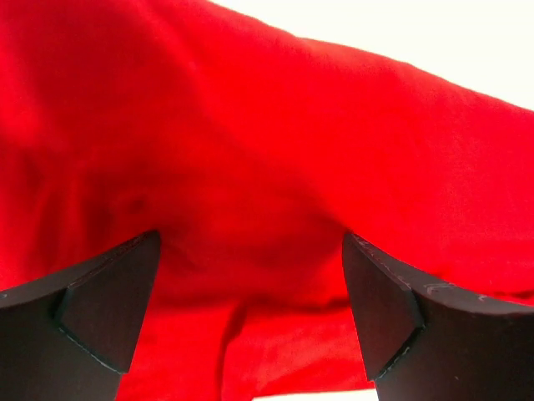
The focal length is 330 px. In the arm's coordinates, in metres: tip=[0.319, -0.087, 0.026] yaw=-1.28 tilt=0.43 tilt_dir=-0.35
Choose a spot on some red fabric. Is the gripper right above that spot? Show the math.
Red fabric: pixel (182, 119)
Spot straight below the gripper: (248, 240)
Error right in the image ~ -0.022 m
Error up in the image ~ 0.056 m
Image right, in the arm's axes = (cos(yaw), sin(yaw)) = (cos(-1.28), sin(-1.28)) = (0.287, -0.958)
Image up, in the arm's axes = (-sin(yaw), cos(yaw)) = (0.958, 0.287)
Move = error right * image right + error up * image up = -0.022 * (0.287, -0.958) + 0.056 * (0.958, 0.287) = (0.047, 0.037) m
Goal = tip + move = (0.319, -0.087) + (0.047, 0.037) = (0.366, -0.050) m
Length of the move = sqrt(0.047**2 + 0.037**2) = 0.060 m
Lined up (within 0.02 m)? 0.060 >= 0.02, so no
